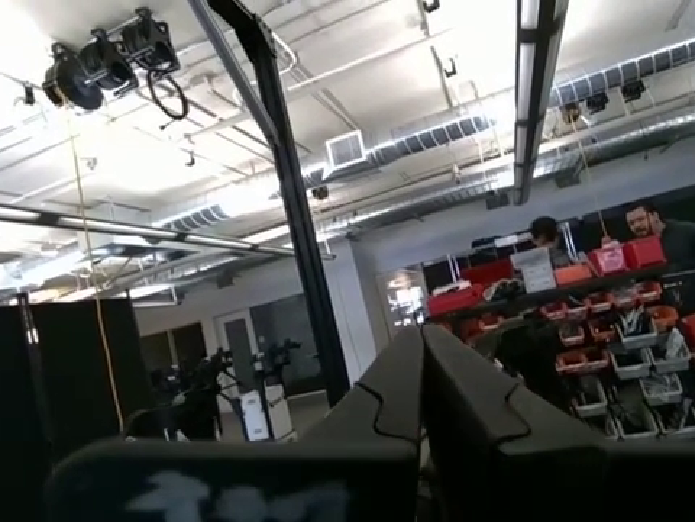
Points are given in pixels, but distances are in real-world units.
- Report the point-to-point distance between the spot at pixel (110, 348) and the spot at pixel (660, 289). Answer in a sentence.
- The distance separating the spot at pixel (110, 348) and the spot at pixel (660, 289) is roughly 2.74 metres.
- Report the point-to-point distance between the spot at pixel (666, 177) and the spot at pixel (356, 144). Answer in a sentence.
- The distance separating the spot at pixel (666, 177) and the spot at pixel (356, 144) is roughly 3.04 metres.
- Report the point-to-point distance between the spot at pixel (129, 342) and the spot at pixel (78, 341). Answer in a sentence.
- The distance separating the spot at pixel (129, 342) and the spot at pixel (78, 341) is roughly 0.30 metres.
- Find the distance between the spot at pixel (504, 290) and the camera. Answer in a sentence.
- The spot at pixel (504, 290) appears at a camera distance of 2.33 metres.
